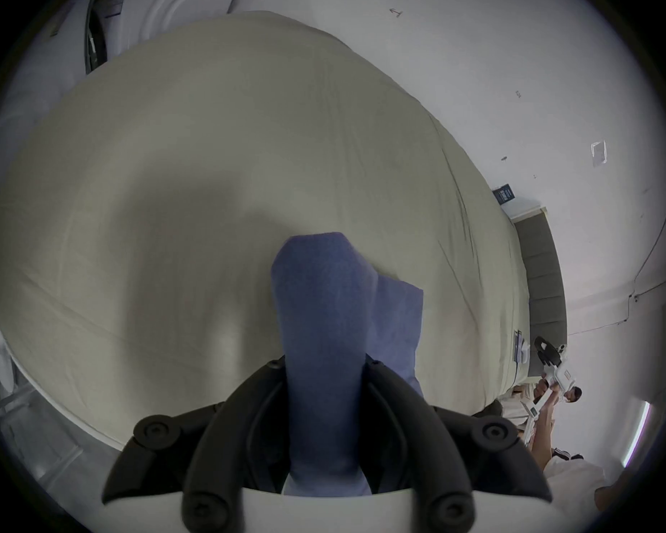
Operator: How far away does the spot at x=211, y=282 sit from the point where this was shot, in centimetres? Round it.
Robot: ~15 cm
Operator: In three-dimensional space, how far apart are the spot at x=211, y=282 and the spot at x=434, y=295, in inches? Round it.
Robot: ~12 in
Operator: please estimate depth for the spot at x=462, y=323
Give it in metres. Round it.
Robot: ~0.36 m
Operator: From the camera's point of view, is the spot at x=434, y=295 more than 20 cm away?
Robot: yep
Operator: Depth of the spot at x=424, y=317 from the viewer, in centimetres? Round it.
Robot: ~29 cm
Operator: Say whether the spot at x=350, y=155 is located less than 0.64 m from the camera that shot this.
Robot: yep
